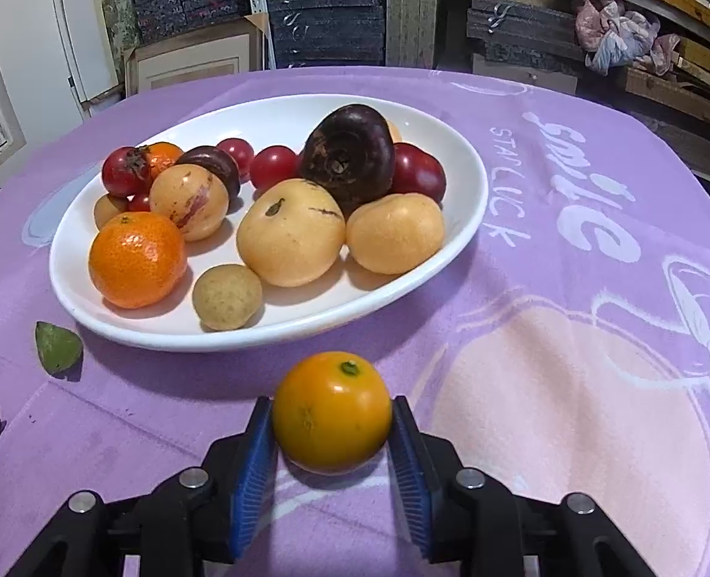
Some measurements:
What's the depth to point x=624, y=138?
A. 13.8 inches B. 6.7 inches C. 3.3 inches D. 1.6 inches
A.
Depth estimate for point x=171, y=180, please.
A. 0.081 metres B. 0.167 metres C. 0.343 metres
B.
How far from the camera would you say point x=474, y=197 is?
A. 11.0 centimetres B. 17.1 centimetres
B.
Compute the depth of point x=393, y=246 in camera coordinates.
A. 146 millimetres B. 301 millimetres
A.
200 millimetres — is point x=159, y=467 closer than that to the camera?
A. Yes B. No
A.
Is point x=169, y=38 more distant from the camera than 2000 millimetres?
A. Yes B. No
B.
